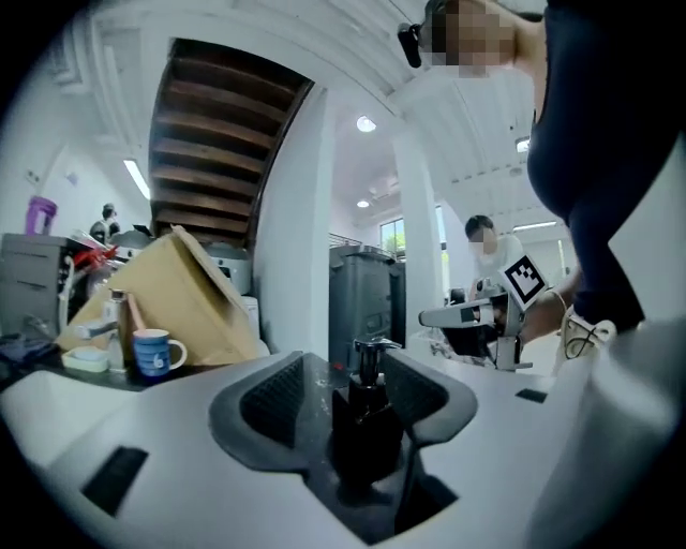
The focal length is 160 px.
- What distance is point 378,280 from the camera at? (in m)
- 1.096m.
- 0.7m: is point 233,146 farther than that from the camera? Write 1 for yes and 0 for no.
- 1
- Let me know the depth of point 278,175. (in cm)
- 156.2cm.
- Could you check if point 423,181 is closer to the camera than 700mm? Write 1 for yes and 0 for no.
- 0
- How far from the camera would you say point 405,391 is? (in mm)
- 83mm.
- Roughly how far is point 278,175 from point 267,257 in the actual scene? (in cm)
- 94.7cm.
